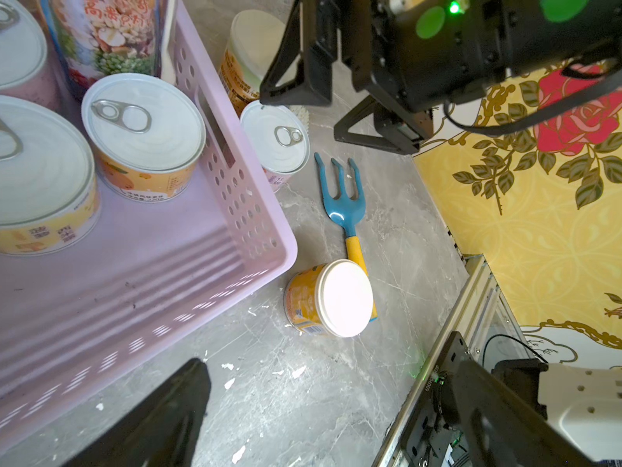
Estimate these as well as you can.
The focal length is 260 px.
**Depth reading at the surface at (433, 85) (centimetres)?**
Maybe 14.9 centimetres.

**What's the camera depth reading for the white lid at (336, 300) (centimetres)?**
Looks like 23.6 centimetres.

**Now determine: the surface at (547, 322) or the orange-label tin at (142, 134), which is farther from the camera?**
The surface at (547, 322), by depth.

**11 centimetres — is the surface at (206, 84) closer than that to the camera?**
no

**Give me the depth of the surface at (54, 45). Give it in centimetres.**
The camera is 18.7 centimetres from the surface at (54, 45).

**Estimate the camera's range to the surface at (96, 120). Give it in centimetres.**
That's 18.2 centimetres.

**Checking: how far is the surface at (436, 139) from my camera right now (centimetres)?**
52.5 centimetres or so.

